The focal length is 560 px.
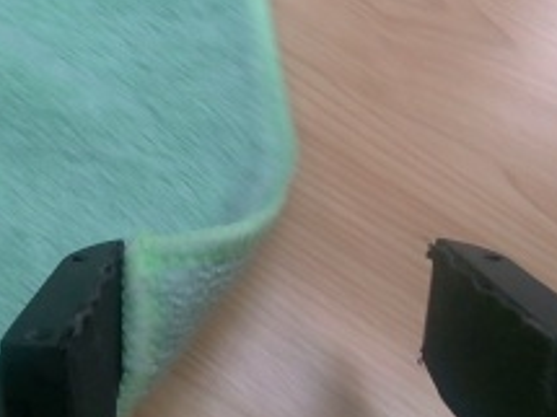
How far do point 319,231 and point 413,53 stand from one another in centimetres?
7.3

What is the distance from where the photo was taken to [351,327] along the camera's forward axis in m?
0.137

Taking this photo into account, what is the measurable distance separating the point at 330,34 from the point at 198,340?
10.8 cm

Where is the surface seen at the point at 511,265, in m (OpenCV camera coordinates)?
(0.037, 0.009, 0.092)

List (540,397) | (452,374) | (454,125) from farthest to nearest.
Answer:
(454,125) > (452,374) > (540,397)

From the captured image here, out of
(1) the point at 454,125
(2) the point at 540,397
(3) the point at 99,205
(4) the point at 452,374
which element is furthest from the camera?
(1) the point at 454,125

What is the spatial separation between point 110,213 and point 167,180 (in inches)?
0.71

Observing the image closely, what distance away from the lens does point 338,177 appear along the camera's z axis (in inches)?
6.24

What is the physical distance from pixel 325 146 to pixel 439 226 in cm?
3.8

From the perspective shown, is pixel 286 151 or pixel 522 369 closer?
pixel 522 369

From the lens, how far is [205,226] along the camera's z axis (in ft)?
0.475

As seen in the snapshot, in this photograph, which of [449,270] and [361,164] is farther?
[361,164]

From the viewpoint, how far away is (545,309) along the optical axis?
78 millimetres

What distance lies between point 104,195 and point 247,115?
4.8 cm

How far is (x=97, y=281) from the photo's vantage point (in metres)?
0.082

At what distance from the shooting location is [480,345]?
0.282 feet

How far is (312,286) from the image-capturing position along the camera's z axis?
0.463 feet

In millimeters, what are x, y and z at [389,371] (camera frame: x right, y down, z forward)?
(26, 39, 133)

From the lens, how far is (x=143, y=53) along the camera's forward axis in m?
0.172

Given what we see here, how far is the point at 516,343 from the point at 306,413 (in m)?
0.061

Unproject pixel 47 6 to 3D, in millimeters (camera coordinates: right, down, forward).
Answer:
(-73, -64, 177)

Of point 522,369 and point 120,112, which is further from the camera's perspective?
point 120,112

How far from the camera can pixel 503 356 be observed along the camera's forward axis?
0.080 m
